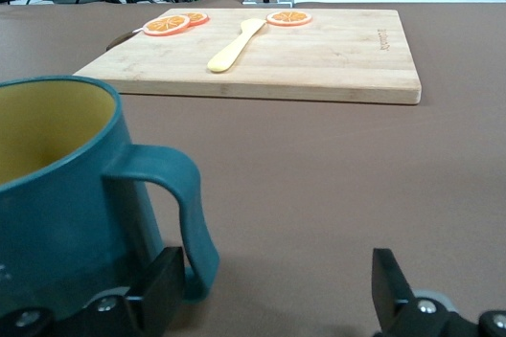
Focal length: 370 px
Which image half, left or right, should the arm drop a lid in so it is on the other side from the cup?
Answer:
right
If you stood in front of the camera looking at it, would the cup be on your left?
Answer:
no
